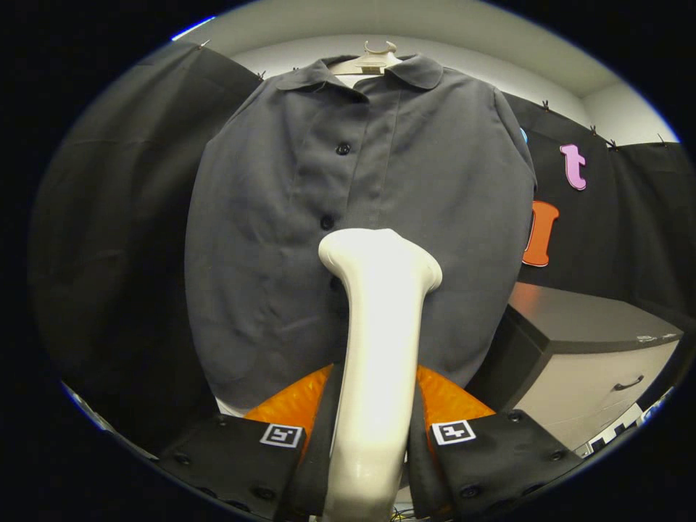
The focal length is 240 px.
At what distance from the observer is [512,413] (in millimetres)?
56

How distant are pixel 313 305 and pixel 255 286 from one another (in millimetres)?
79

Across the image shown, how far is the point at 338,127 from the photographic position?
0.816 feet

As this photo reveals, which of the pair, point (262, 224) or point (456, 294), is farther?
point (262, 224)

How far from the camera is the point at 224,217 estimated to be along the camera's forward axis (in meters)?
0.273

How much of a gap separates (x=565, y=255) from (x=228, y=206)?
4.199ft

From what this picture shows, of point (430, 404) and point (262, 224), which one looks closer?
point (430, 404)

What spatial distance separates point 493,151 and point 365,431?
1.070 feet

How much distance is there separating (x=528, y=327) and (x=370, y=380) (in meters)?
0.187

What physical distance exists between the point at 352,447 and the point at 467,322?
0.201 m

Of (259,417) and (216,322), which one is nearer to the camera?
(259,417)

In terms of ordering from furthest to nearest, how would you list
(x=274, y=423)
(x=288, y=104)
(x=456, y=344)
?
(x=288, y=104), (x=456, y=344), (x=274, y=423)

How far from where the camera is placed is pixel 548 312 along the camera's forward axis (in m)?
0.215

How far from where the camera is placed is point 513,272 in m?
0.215

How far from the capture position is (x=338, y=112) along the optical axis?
0.247 meters

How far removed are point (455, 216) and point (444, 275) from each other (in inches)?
2.94

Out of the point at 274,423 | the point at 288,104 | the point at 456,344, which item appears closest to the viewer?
the point at 274,423

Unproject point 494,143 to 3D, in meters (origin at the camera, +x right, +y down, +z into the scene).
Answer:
(0.178, -0.174, 0.221)

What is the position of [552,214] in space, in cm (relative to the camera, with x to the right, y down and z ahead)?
(92.8, -26.5, 76.9)

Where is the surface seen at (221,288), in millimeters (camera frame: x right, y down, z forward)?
(-165, 39, 276)

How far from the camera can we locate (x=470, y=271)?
0.231m

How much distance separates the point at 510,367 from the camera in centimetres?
17.8

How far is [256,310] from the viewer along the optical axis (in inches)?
10.76
